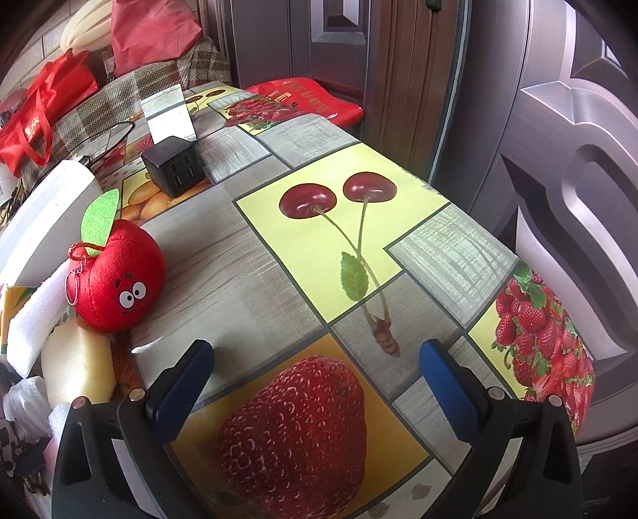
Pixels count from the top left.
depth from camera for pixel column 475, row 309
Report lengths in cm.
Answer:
Pixel column 475, row 309 sits about 10.6 cm away.
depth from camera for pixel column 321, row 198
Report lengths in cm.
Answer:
Pixel column 321, row 198 sits about 15.6 cm away.
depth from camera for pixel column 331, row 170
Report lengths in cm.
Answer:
Pixel column 331, row 170 sits about 17.2 cm away.
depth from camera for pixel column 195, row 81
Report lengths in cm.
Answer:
Pixel column 195, row 81 sits about 41.8 cm away.
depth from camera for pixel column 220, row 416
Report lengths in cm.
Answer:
Pixel column 220, row 416 sits about 8.7 cm away.
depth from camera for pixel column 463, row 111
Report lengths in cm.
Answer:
Pixel column 463, row 111 sits about 26.3 cm away.
